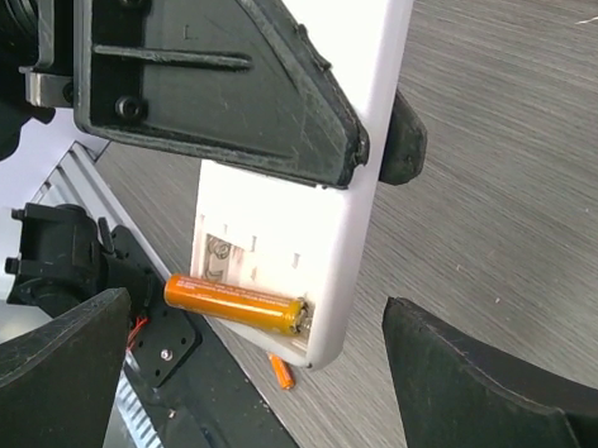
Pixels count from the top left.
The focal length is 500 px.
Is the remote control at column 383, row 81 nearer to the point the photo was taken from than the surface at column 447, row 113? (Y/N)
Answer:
Y
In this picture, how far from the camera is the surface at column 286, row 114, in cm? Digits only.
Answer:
11.4
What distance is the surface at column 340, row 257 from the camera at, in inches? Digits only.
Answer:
4.8
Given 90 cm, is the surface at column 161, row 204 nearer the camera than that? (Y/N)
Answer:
Y
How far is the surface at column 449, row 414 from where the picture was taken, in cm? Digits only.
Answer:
9.9
